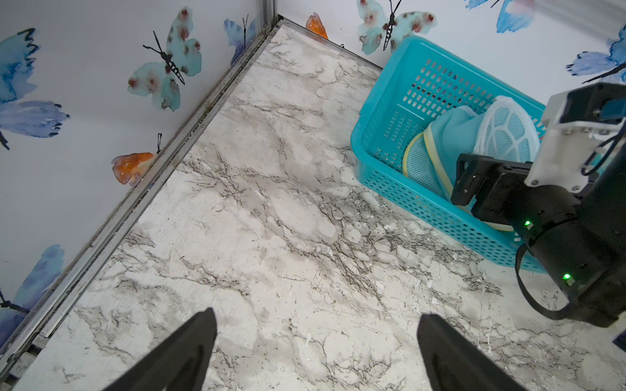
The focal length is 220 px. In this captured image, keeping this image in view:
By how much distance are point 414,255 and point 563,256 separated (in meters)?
0.189

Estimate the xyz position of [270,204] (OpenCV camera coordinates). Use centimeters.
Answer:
(-7.2, 0.8, 34.3)

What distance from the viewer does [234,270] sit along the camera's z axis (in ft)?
1.003

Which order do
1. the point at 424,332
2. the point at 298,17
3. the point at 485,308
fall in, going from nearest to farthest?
the point at 424,332, the point at 485,308, the point at 298,17

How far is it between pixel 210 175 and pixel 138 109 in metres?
0.142

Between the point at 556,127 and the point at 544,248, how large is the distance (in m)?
0.103

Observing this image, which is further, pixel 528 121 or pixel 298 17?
pixel 298 17

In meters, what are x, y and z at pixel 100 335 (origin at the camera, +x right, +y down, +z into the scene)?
(-0.259, 0.153, 0.262)

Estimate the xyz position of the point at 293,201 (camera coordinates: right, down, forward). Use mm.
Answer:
(-35, 3, 351)

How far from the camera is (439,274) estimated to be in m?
0.347

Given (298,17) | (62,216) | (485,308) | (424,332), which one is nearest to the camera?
(424,332)

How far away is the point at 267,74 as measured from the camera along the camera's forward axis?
1.403 ft

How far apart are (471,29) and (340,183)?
1.127 ft

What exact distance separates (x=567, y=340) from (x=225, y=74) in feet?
2.508

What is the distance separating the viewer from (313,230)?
34.0 centimetres

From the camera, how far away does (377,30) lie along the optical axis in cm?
44.3

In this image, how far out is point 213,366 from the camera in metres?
0.268

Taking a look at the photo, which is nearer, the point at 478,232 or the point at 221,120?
the point at 478,232

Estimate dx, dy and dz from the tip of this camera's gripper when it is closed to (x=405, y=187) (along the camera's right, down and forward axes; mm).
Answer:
(109, -64, 172)

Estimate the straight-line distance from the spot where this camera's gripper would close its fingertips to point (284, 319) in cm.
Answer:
22.8

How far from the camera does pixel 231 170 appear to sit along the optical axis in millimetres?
352

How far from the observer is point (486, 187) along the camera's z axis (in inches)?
9.51

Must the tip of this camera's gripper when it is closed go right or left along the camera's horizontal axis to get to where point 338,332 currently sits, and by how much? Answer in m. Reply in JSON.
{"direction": "right", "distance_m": 0.031}

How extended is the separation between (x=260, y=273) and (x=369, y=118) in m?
0.251

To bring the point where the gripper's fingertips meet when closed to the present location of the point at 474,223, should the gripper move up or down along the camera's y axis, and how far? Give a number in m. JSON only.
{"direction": "up", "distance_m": 0.024}

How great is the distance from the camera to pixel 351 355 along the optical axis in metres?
0.292
